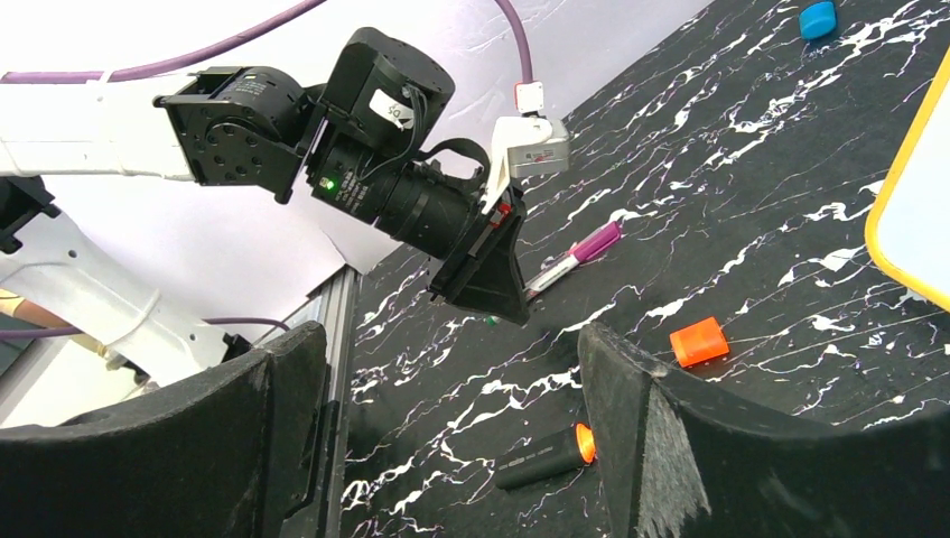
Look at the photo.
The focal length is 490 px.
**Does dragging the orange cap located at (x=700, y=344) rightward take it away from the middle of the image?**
Yes.

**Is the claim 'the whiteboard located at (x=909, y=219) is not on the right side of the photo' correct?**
No.

